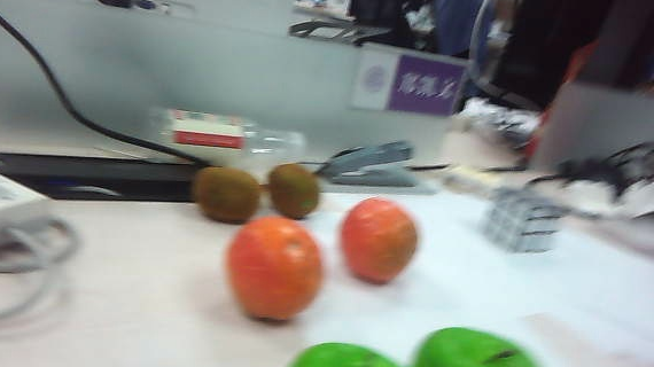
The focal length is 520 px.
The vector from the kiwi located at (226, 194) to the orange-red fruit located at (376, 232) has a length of 15.8 cm.
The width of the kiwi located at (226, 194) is 6.5 cm.
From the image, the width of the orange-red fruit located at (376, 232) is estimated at 7.1 cm.
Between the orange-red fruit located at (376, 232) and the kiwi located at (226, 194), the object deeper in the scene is the kiwi.
